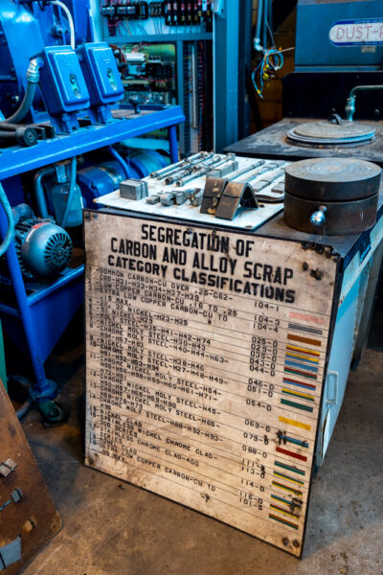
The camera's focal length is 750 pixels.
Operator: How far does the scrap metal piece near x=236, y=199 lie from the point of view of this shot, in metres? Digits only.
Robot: 1.89
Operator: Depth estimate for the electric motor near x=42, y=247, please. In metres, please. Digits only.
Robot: 2.24
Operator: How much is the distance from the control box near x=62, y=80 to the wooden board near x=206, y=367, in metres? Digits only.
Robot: 1.05
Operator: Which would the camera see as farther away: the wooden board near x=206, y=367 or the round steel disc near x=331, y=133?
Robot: round steel disc
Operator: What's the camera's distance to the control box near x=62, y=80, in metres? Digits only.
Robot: 2.35
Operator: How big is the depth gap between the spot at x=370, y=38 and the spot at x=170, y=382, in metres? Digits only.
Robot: 0.89
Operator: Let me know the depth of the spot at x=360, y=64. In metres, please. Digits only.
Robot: 2.97
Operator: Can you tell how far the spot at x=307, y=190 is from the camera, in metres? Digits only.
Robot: 1.80
